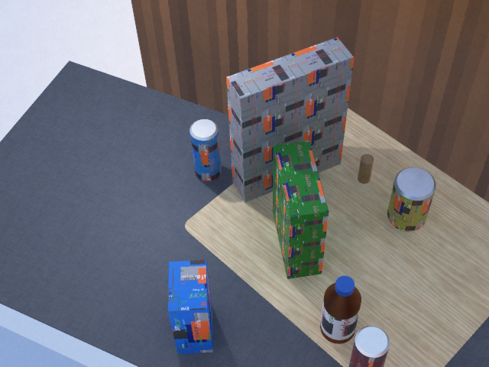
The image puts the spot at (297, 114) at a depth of 1.34 metres.
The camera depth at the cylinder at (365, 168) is 1.46 metres.
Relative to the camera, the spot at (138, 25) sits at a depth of 1.98 metres.
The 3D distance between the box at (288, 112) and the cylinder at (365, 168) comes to 0.23 metres.
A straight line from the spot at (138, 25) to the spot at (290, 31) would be 0.45 metres long.
